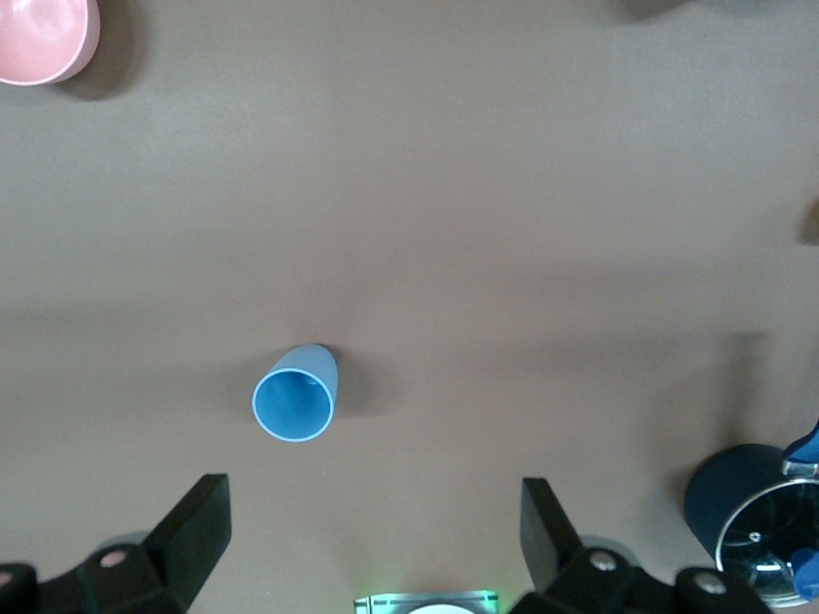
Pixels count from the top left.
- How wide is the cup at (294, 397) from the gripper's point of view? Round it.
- 8cm
